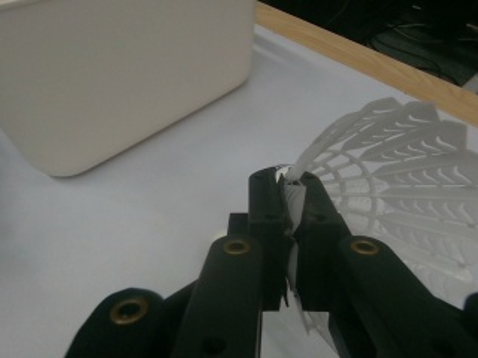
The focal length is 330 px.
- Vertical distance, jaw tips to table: 5.2 in
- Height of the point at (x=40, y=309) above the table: 0.0 in
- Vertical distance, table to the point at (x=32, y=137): 2.3 in
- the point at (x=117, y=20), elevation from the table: 4.7 in
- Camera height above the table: 8.8 in
